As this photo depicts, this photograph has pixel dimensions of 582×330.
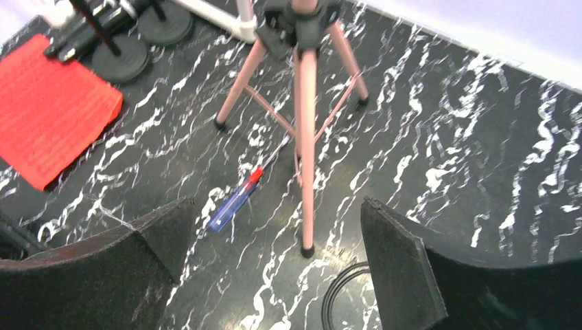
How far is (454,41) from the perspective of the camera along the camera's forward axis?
0.586m

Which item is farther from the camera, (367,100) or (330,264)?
(367,100)

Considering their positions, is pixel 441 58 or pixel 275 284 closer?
pixel 275 284

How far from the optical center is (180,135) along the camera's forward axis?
0.524 meters

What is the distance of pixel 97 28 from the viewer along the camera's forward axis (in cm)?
49.7

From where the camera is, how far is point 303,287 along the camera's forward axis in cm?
43.1

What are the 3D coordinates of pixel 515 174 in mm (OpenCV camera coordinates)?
(369, 11, 484)

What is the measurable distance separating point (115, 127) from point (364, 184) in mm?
451

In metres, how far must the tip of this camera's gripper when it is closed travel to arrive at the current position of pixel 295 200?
0.331

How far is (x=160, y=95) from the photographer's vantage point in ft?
1.824

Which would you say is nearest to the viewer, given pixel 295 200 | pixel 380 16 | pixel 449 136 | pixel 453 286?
pixel 453 286

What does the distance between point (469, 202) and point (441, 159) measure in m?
0.081

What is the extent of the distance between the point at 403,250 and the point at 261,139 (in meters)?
0.439

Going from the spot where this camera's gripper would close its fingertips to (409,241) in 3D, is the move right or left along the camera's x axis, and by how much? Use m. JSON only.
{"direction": "right", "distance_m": 0.043}

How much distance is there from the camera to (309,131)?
0.285 m

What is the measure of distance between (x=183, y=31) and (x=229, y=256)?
0.447 metres

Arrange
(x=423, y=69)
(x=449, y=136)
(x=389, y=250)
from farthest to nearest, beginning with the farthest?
(x=423, y=69) > (x=449, y=136) > (x=389, y=250)

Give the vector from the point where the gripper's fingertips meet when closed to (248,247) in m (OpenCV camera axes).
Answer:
(-0.057, 0.103, 0.304)

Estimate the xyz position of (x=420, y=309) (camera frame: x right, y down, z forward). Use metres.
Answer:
(0.036, 0.039, 0.083)

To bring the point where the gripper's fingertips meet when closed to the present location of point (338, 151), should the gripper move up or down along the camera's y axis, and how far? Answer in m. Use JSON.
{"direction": "up", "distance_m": 0.046}

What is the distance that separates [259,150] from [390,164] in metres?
0.223

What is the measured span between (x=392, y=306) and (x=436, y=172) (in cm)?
43.8

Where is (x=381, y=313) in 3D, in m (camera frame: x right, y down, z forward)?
(0.036, 0.057, 0.117)

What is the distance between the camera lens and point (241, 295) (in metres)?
0.429

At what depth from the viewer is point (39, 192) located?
0.492 meters

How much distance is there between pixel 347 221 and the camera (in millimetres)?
464

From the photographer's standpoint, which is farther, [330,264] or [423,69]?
[423,69]
